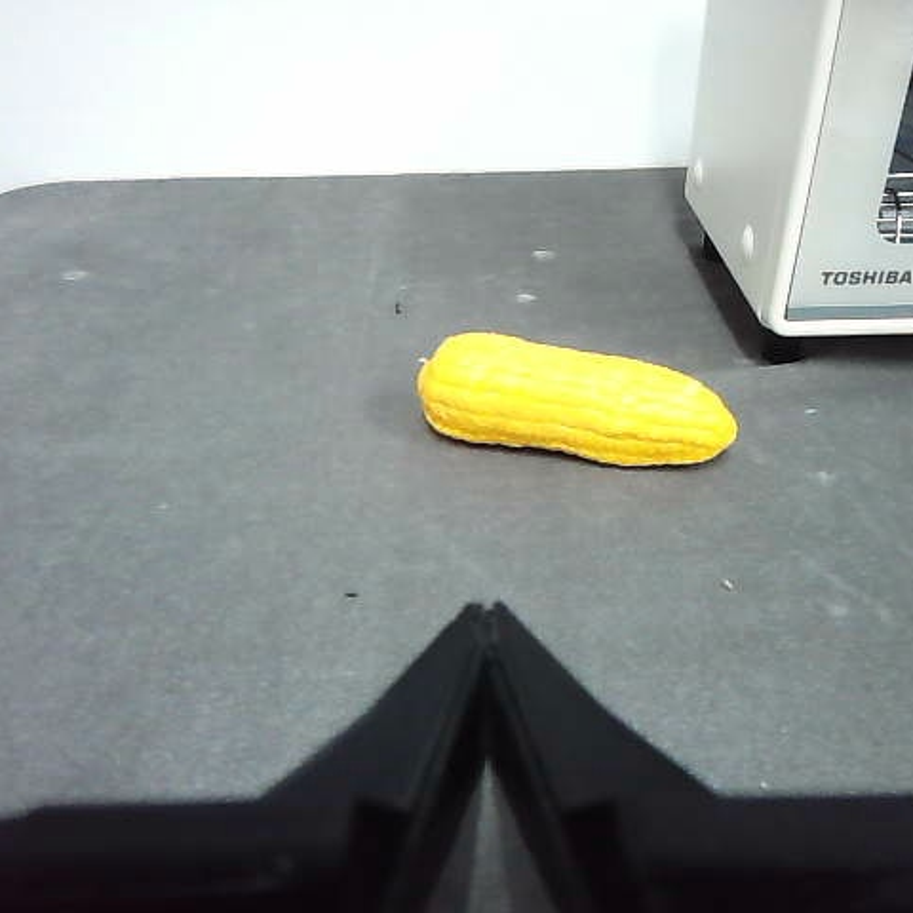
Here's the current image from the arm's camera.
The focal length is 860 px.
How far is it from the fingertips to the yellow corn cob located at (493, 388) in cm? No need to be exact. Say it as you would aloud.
Twenty-four centimetres.

